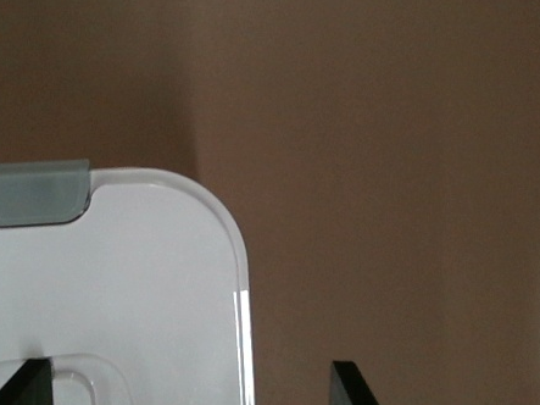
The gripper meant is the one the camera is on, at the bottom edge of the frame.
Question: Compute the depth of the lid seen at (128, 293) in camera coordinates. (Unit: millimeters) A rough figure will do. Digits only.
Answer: 260

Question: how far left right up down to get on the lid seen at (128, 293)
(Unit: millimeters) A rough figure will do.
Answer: 41 to the left; 7 up

